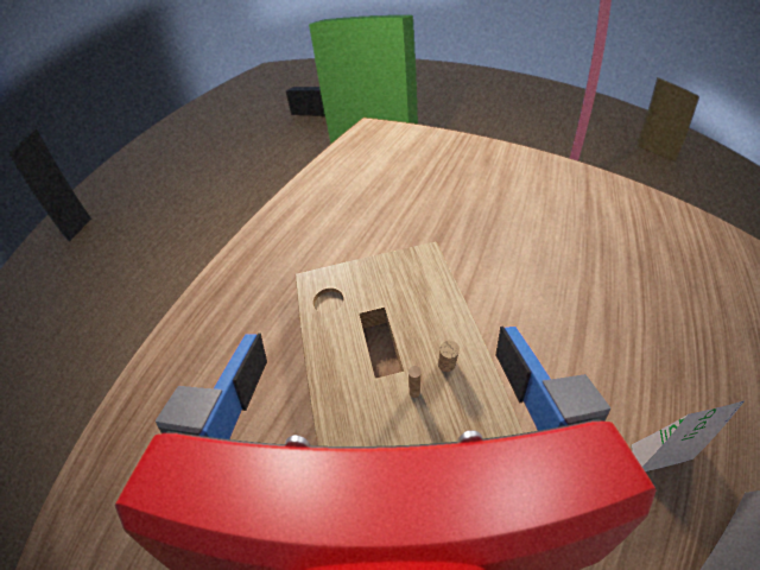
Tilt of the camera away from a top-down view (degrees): 39°
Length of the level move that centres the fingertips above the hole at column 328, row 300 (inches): 2.5 in
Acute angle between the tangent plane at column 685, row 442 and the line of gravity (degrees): 19°
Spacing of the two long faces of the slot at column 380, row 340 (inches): 0.6 in
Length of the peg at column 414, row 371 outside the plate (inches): 0.9 in
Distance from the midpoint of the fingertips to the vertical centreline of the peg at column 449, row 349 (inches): 1.2 in
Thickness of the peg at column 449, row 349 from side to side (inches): 0.3 in
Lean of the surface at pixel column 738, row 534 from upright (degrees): 10°
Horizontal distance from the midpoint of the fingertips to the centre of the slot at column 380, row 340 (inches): 1.1 in
